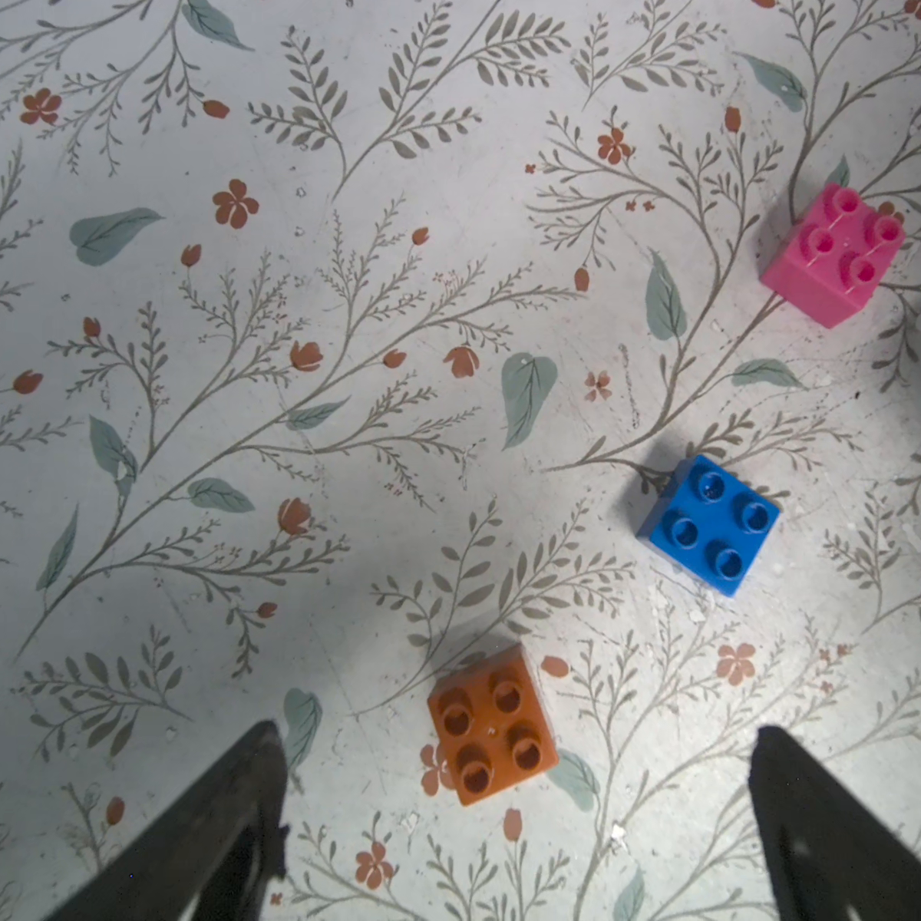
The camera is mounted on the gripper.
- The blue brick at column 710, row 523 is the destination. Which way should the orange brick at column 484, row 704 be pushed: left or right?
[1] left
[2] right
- [2] right
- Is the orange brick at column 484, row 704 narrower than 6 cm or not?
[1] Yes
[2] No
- [1] Yes
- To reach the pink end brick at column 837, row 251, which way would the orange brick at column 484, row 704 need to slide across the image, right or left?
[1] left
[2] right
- [2] right
